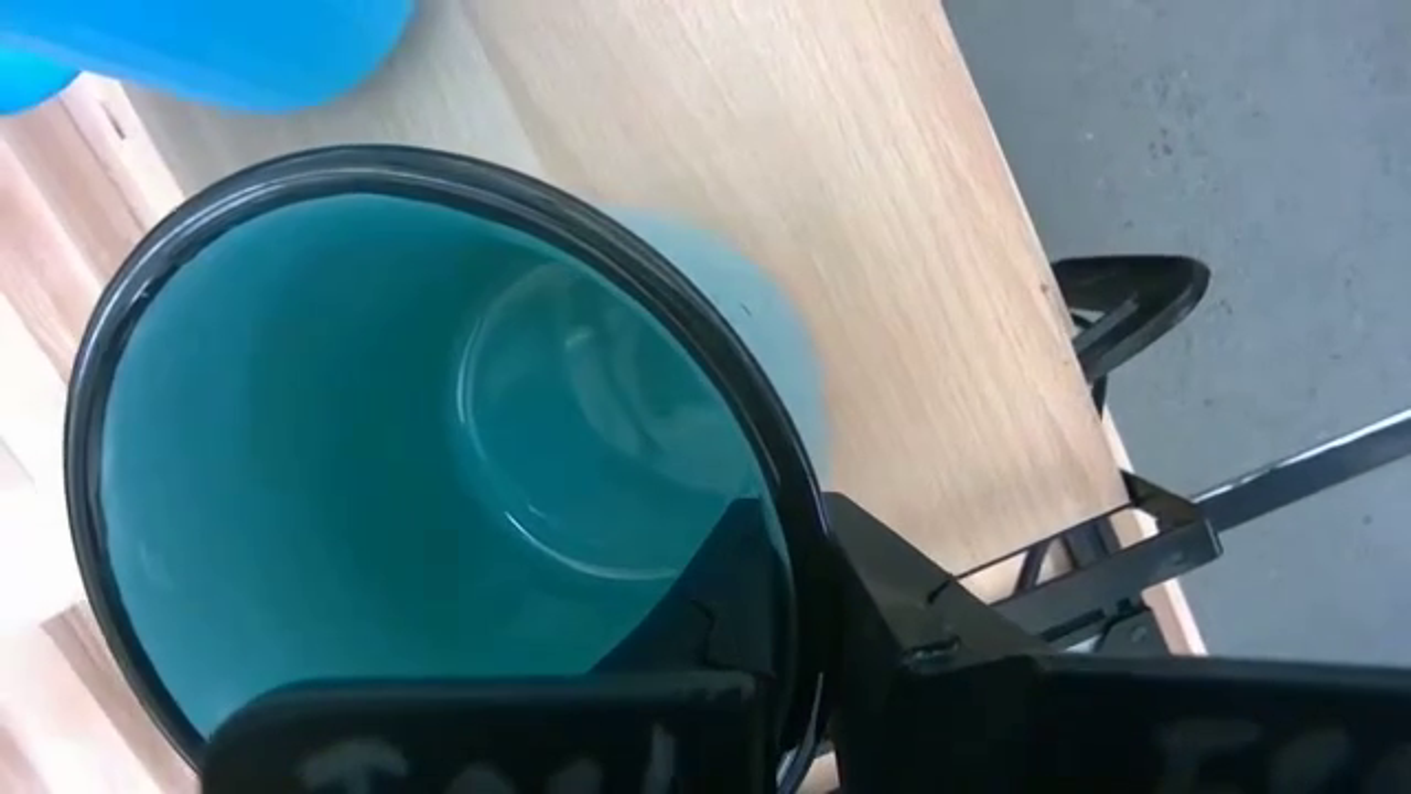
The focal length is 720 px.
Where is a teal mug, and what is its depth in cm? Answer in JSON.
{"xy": [433, 411], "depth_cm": 16.1}
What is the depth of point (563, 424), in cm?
17.2
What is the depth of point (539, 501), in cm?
17.0
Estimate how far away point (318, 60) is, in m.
0.170
